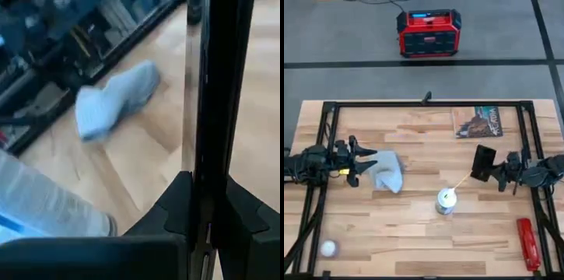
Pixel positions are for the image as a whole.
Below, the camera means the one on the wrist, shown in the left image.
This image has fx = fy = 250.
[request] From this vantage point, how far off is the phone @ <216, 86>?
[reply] 6.1 centimeters
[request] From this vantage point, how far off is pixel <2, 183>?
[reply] 22.0 centimeters
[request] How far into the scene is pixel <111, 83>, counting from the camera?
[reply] 43.6 centimeters
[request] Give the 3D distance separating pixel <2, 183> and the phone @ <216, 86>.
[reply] 20.8 centimeters
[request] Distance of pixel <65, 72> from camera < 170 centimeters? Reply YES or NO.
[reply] YES
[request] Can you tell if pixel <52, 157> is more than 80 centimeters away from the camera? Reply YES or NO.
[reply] NO
